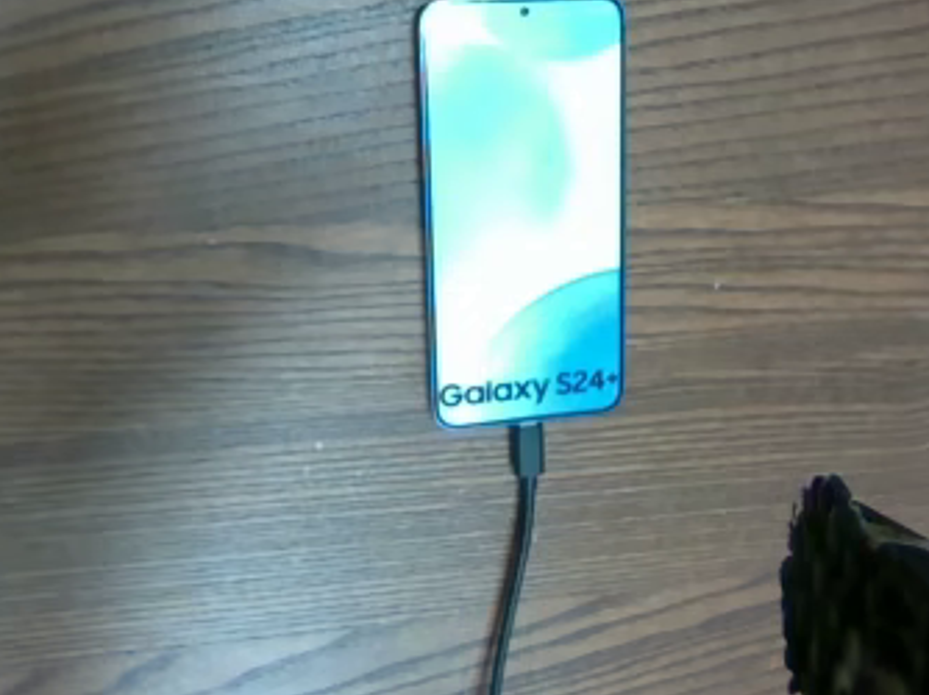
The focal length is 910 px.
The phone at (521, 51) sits 248 millimetres from the gripper's fingertips.
